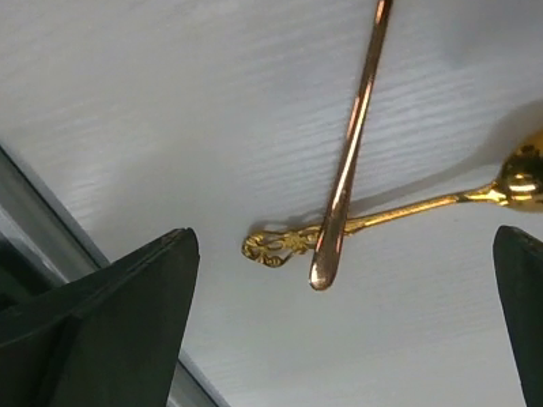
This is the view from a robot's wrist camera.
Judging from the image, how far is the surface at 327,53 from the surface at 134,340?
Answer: About 11.2 centimetres
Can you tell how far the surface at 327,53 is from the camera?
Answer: About 17.8 centimetres
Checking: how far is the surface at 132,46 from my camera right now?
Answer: About 19.1 centimetres
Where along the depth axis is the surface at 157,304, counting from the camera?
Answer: About 12.4 centimetres
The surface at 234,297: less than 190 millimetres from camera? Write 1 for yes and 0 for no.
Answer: 0
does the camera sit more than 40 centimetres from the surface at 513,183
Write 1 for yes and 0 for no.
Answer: 0
